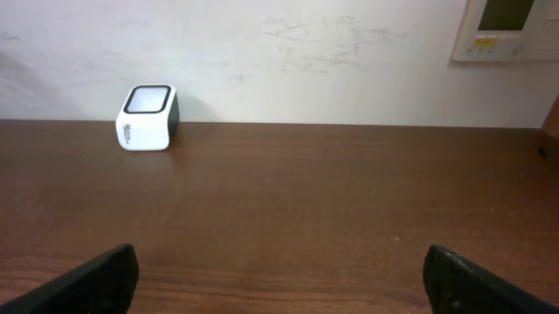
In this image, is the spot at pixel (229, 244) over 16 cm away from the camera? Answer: Yes.
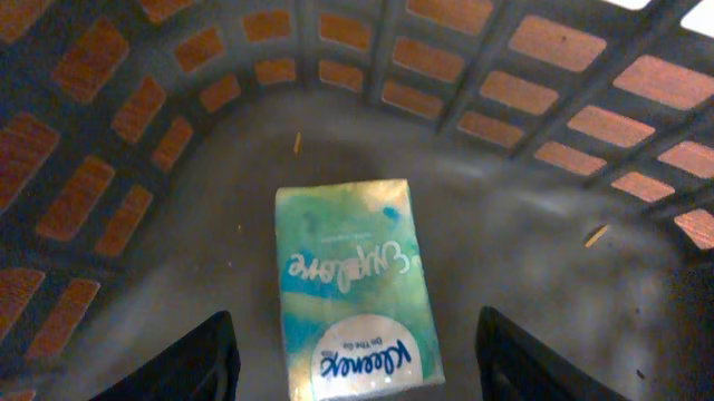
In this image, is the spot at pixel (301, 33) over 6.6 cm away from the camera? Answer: Yes.
